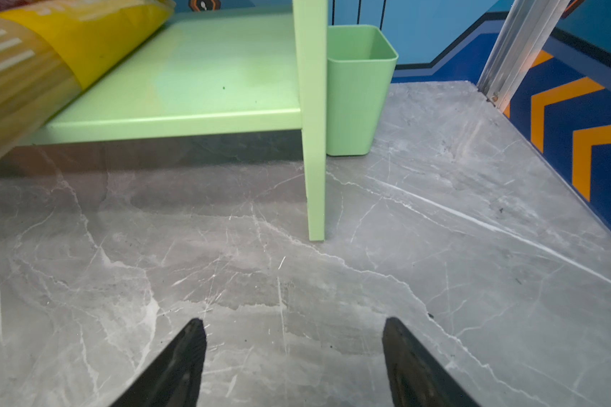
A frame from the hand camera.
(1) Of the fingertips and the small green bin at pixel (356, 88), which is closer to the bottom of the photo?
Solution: The fingertips.
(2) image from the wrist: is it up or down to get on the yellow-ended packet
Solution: up
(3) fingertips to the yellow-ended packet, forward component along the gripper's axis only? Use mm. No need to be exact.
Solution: 79
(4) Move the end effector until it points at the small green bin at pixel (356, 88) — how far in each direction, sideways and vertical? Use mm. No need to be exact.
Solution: right by 56 / up by 68
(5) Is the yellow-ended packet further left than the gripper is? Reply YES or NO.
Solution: YES.
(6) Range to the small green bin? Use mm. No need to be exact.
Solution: 216
